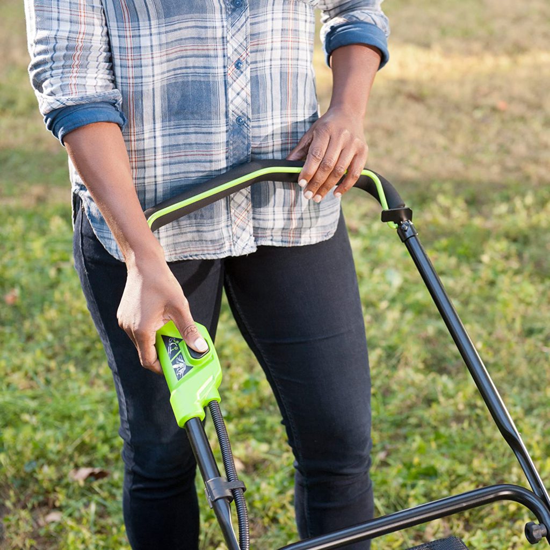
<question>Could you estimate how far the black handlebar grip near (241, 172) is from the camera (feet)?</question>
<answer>It's 6.0 feet away.</answer>
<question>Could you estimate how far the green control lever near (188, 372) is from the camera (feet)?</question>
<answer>It's 5.4 feet away.</answer>
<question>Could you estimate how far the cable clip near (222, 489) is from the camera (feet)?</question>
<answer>It's 5.0 feet away.</answer>
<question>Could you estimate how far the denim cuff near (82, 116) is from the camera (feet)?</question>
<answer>It's 5.6 feet away.</answer>
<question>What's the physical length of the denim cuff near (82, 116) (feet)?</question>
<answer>It measures roughly 0.4 feet.</answer>
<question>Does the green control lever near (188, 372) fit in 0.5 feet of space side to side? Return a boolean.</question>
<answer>True</answer>
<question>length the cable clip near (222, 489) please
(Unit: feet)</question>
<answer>Around 0.2 feet, longest side.</answer>
